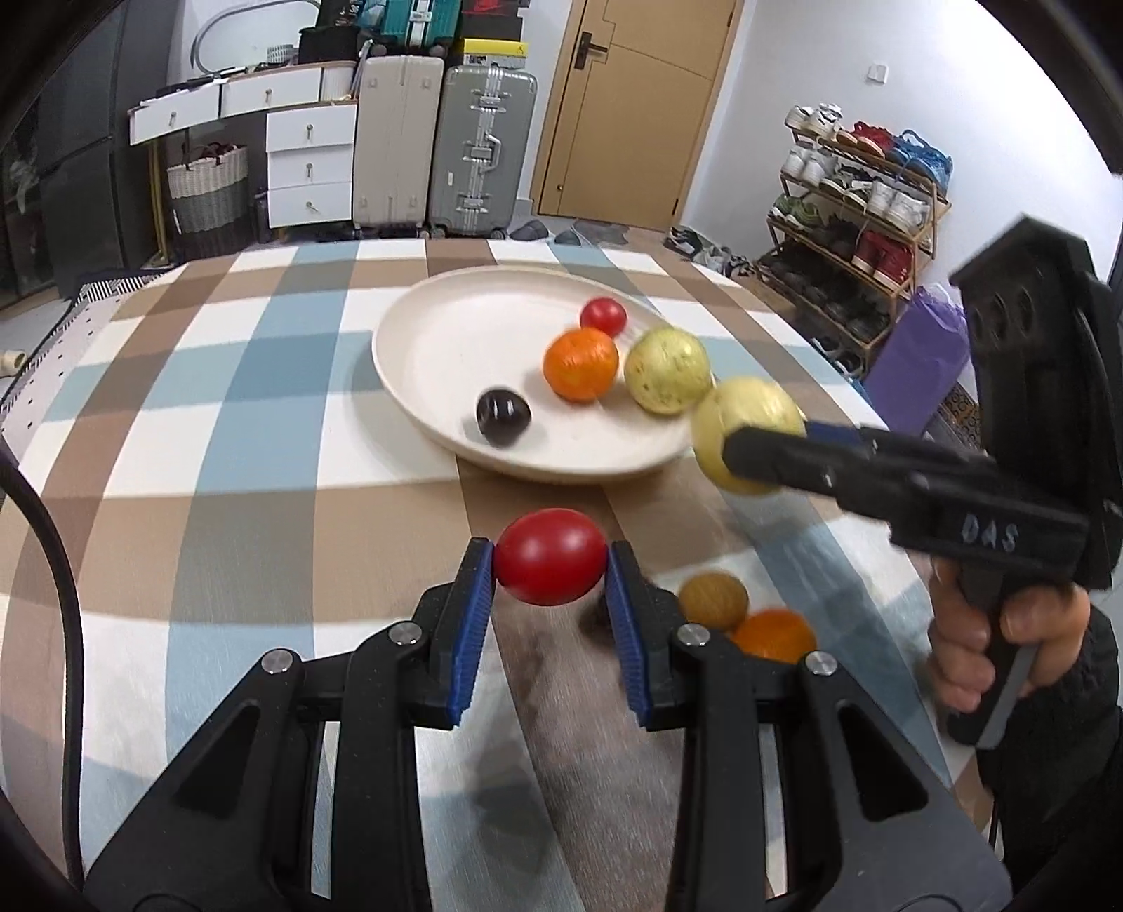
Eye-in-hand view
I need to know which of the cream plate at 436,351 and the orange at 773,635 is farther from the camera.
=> the cream plate
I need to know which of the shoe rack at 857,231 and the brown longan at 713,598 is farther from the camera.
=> the shoe rack
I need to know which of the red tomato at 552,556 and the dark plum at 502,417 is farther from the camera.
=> the dark plum
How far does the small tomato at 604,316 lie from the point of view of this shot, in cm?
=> about 27.5 centimeters
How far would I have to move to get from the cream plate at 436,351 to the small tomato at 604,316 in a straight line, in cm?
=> about 11.1 centimeters
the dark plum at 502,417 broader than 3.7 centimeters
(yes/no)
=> no
